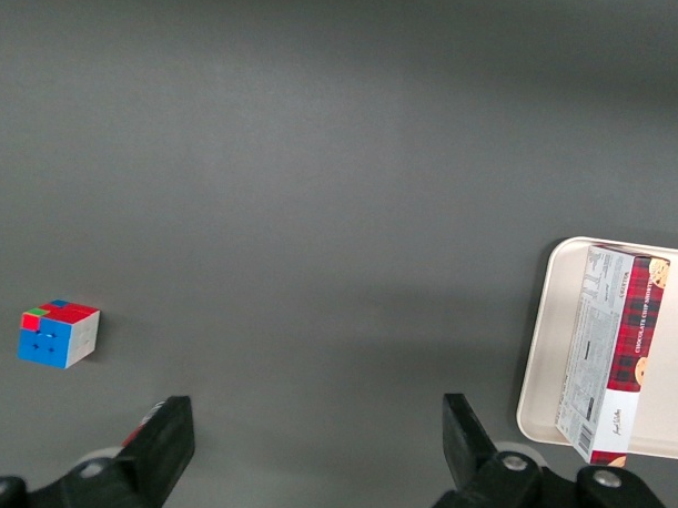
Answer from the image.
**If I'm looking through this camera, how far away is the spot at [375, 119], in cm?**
Approximately 49.5 centimetres

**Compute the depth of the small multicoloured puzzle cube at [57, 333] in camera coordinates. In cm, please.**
Approximately 48.8 centimetres

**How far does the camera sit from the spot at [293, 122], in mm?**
Approximately 498 millimetres

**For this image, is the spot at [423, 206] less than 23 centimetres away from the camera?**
Nope

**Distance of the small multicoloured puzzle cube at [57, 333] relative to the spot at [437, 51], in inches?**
Approximately 21.0 inches

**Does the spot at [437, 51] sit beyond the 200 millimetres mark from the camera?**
Yep

